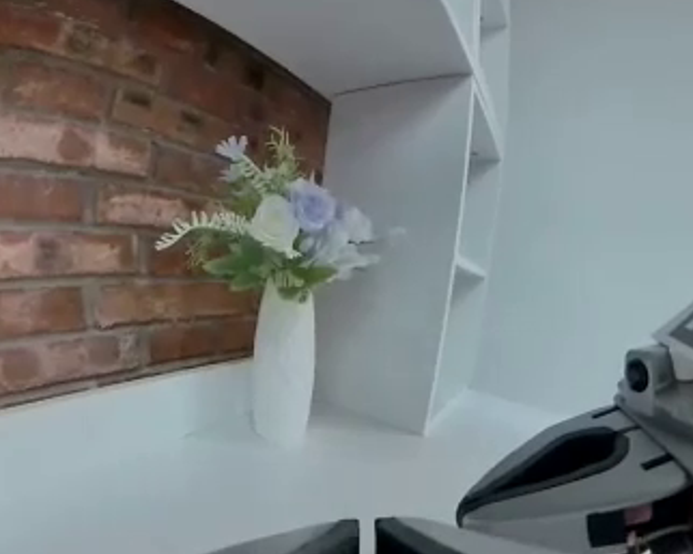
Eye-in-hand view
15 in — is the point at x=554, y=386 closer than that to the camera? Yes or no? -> No
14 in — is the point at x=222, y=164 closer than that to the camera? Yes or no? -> No
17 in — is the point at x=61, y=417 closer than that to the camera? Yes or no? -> Yes
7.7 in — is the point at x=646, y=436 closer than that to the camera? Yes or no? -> Yes
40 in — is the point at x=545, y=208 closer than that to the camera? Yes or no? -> Yes
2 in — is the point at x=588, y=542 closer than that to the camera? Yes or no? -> No
